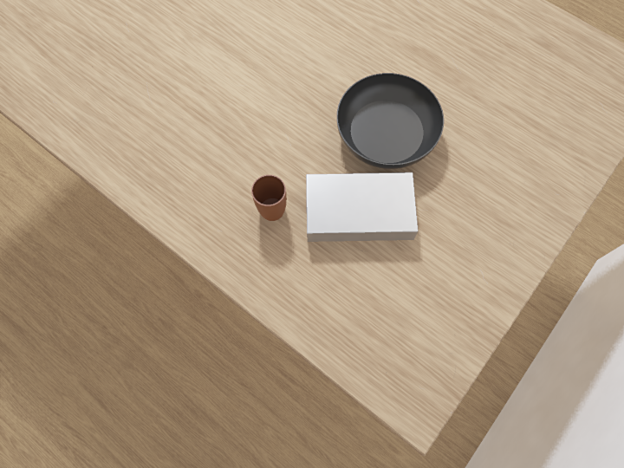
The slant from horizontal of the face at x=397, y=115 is 0 degrees.
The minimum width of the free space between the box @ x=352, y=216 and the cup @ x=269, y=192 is 3.1 cm.
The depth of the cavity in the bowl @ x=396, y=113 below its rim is 4.2 cm.
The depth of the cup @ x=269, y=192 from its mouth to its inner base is 7.2 cm.
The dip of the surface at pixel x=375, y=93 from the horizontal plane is 43 degrees.
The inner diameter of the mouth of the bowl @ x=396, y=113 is 17.2 cm.
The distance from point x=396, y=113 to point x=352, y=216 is 22.6 cm.
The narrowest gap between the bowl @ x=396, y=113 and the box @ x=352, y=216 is 0.9 cm.
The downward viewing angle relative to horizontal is 69 degrees.
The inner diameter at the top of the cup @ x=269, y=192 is 4.9 cm.
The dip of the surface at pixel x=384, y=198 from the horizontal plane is 0 degrees.
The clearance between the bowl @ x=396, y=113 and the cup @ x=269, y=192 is 12.7 cm.
